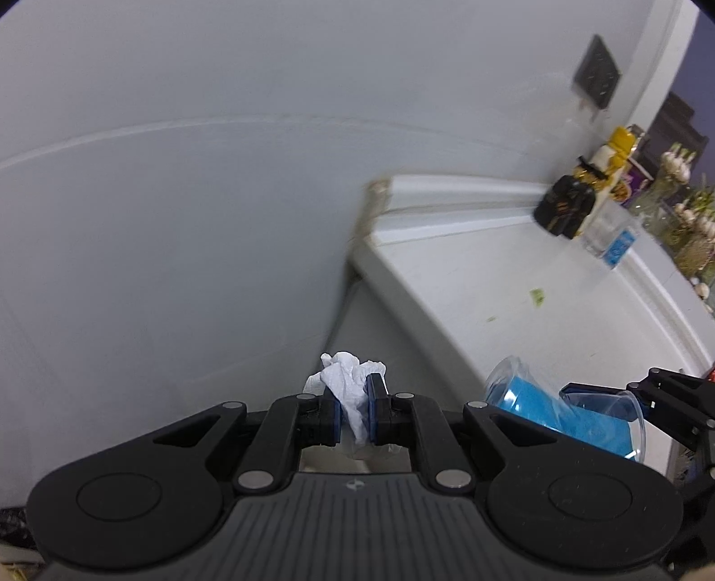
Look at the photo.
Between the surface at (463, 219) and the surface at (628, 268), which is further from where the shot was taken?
surface at (628, 268)
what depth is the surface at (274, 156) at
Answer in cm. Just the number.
20.3
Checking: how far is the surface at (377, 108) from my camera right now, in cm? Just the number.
21.6
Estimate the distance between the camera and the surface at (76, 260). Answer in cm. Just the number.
15.9
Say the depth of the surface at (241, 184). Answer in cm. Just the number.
20.5
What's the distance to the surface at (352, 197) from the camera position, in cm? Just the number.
27.2
